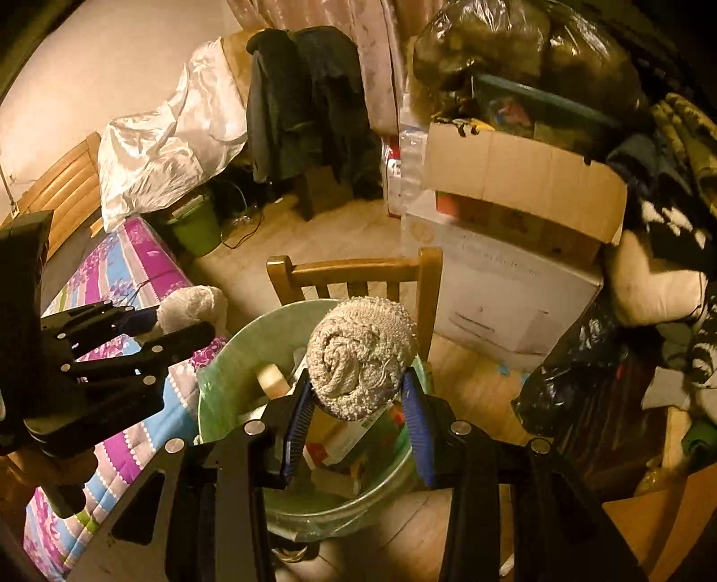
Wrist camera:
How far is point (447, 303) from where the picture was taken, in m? 0.737
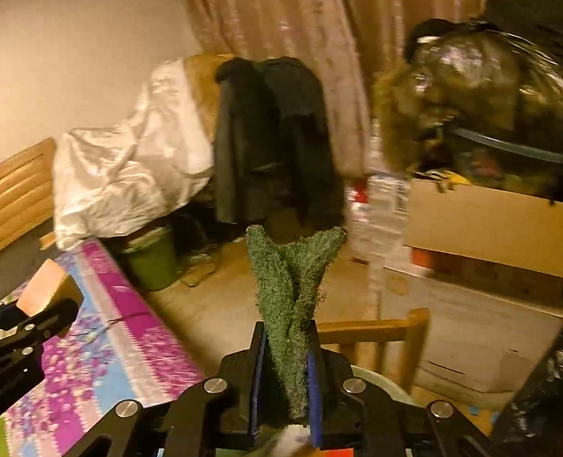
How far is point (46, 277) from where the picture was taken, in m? 0.156
